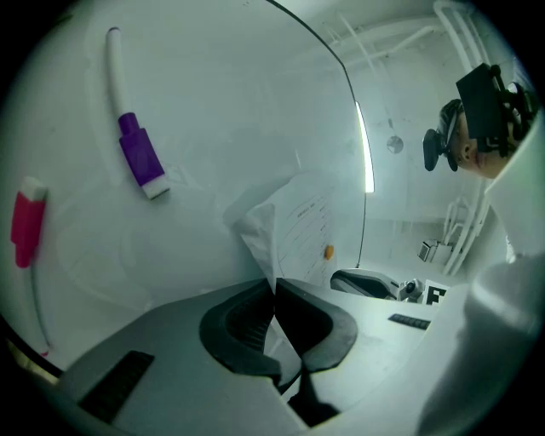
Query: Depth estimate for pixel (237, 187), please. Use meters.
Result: around 0.087 m
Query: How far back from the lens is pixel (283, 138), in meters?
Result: around 0.112 m
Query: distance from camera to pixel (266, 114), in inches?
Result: around 3.7 in
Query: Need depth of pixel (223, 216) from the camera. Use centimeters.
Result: around 8.3 cm
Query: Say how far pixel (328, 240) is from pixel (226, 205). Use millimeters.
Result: around 205 mm
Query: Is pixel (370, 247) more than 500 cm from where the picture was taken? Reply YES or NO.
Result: NO
